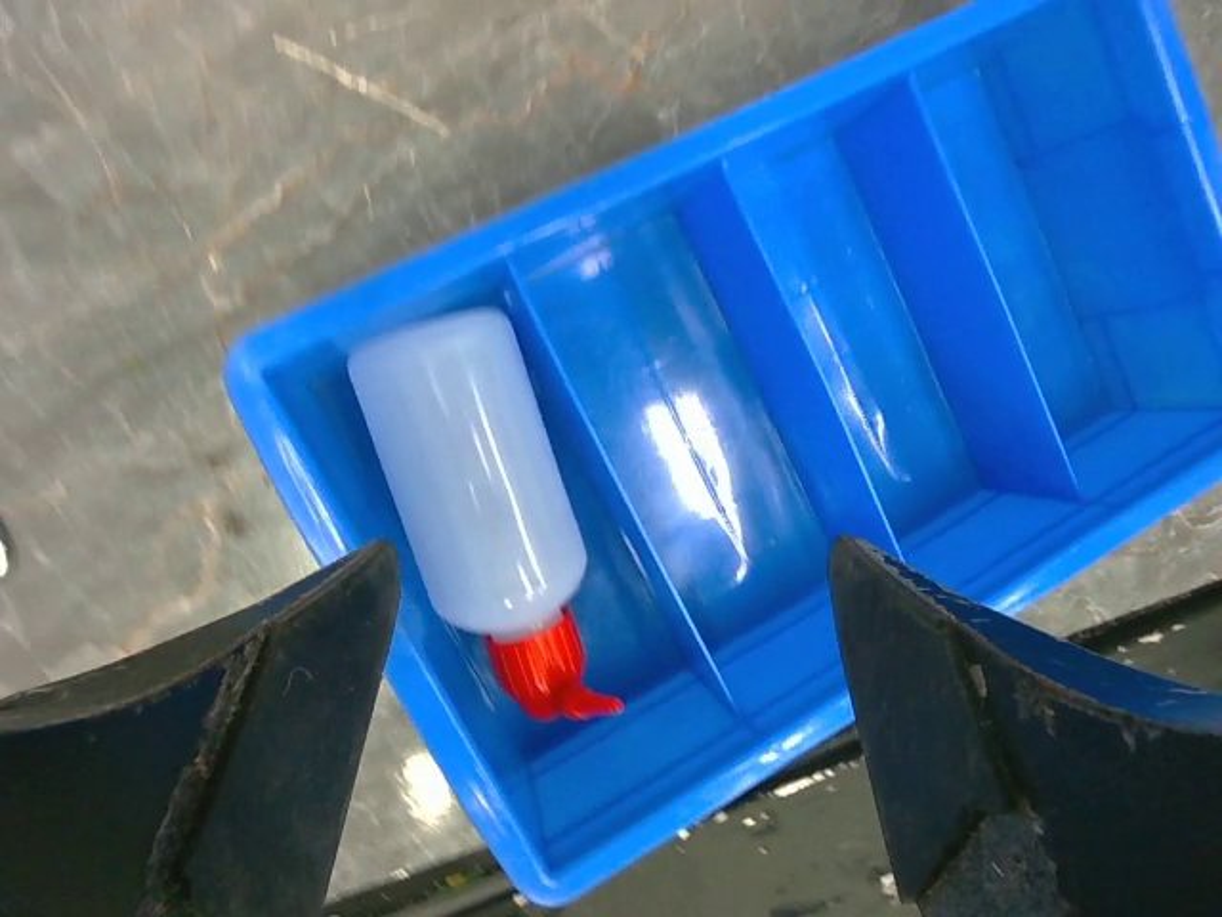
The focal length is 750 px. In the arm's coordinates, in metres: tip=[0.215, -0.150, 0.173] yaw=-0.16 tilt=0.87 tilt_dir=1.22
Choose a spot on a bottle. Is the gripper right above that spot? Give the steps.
Bottle: pixel (443, 383)
Spot straight below the gripper: (545, 506)
Error right in the picture ≈ -0.034 m
Error up in the picture ≈ 0.042 m
Picture right, in the arm's axes = (cos(yaw), sin(yaw)) = (cos(-0.16), sin(-0.16)) = (0.987, -0.159)
Picture up, in the arm's axes = (-sin(yaw), cos(yaw)) = (0.159, 0.987)
Move = error right × picture right + error up × picture up = -0.034 × (0.987, -0.159) + 0.042 × (0.159, 0.987) = (-0.027, 0.047) m
Target = tip + move = (0.215, -0.150) + (-0.027, 0.047) = (0.188, -0.103) m
Distance to move = √((-0.027)² + 0.047²) = 0.054 m
Lined up (within 0.02 m)? 0.054 ≥ 0.02, so no
